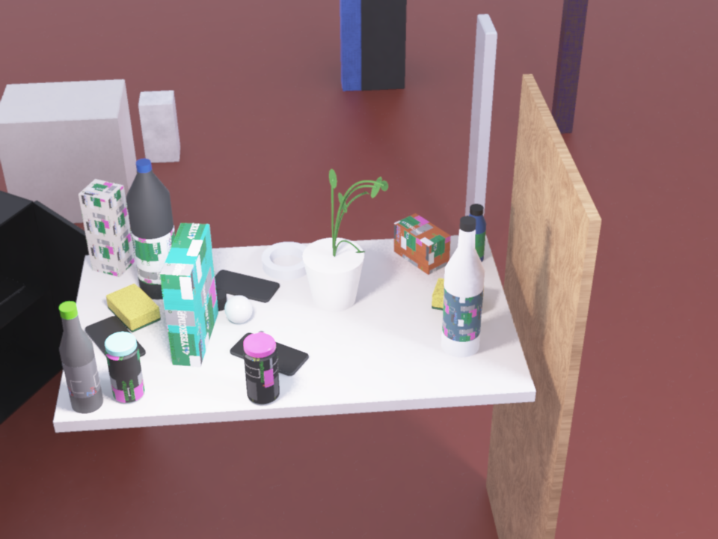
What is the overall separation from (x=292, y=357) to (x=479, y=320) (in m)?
0.37

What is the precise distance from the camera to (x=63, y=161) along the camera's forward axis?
396.9cm

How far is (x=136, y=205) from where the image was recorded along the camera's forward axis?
7.284ft

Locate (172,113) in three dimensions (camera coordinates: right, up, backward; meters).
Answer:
(-0.732, 0.612, -4.354)

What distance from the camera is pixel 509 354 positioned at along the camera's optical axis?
2.21 m

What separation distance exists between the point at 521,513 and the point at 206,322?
0.92 metres

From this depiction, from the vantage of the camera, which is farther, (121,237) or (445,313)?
(121,237)

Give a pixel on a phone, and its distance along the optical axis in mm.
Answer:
(246, 286), 2377 mm

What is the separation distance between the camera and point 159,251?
2286 mm

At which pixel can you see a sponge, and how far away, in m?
[133,308], 2.275 m

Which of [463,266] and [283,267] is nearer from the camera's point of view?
[463,266]

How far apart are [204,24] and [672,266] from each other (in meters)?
2.80

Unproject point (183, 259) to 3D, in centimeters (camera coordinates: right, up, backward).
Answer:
(-33.0, 1.9, -208.7)

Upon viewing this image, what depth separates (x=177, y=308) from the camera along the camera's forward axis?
2097 millimetres

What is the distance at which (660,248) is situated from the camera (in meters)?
3.98

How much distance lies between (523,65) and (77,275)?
2.75 m

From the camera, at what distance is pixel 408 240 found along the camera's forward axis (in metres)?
2.43

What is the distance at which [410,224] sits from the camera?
2442 mm
